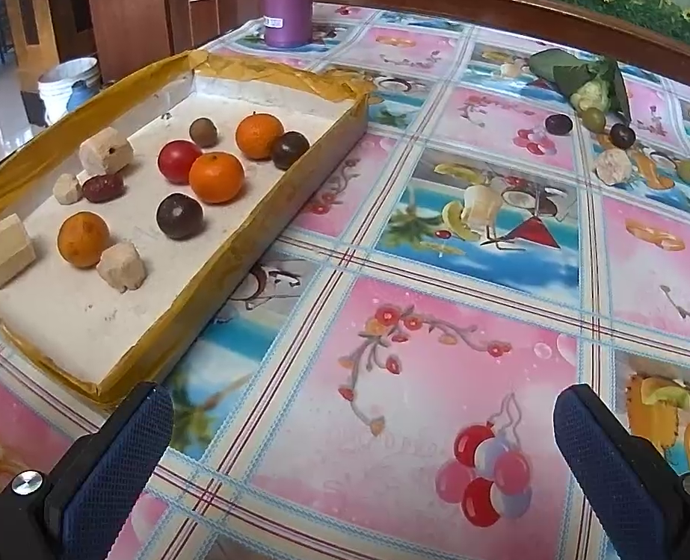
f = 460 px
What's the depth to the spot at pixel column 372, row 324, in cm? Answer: approximately 22.4 centimeters
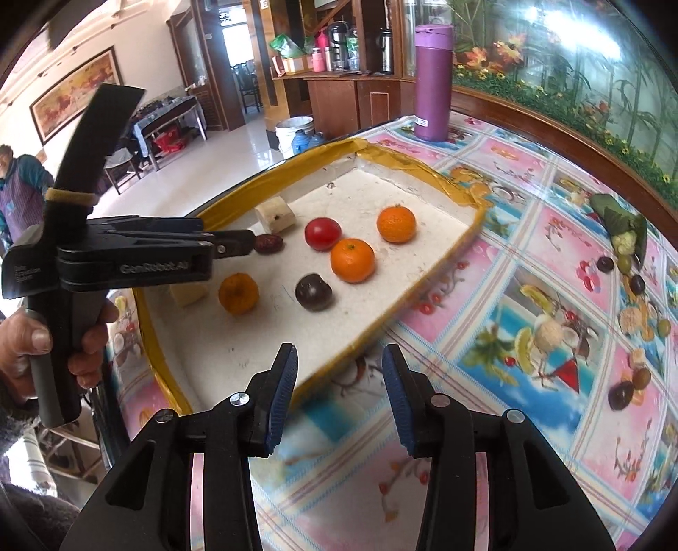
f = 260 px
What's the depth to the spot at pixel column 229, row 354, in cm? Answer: approximately 17.9 centimeters
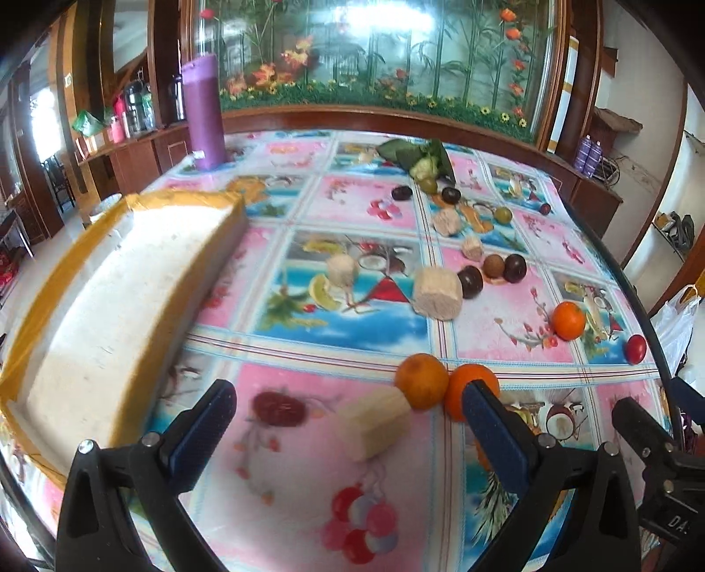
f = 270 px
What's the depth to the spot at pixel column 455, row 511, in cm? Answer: approximately 10.8 centimeters
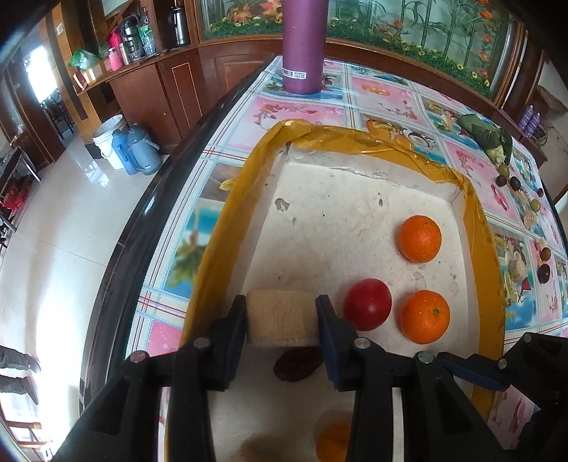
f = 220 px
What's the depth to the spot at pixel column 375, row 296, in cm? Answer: approximately 11.2 centimeters
